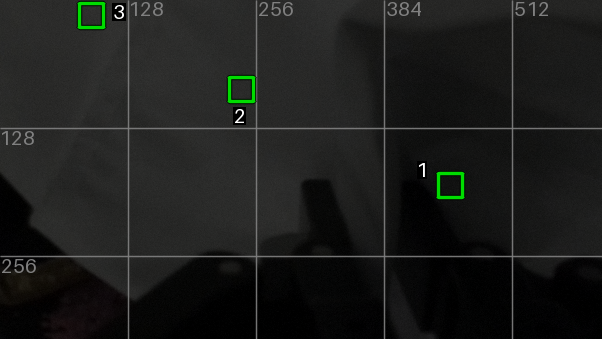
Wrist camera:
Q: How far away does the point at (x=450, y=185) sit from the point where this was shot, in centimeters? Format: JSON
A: {"value_cm": 15.4}
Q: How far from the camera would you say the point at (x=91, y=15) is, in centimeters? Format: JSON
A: {"value_cm": 16.1}
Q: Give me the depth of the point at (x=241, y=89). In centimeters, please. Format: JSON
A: {"value_cm": 16.6}
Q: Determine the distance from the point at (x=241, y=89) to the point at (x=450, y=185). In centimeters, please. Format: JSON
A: {"value_cm": 5.8}
